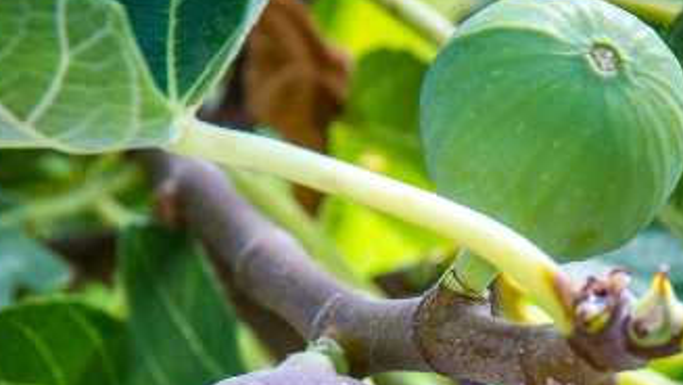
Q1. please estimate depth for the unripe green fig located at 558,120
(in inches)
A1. 13.5 inches

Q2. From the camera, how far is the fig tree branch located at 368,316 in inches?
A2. 14.9 inches

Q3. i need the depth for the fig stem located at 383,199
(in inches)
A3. 13.6 inches

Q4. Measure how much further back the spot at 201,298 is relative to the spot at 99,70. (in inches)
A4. 6.5 inches

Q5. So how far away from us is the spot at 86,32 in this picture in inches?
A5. 13.1 inches

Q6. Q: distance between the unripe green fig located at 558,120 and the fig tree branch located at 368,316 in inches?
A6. 2.0 inches

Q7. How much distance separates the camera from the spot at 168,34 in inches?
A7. 14.4 inches

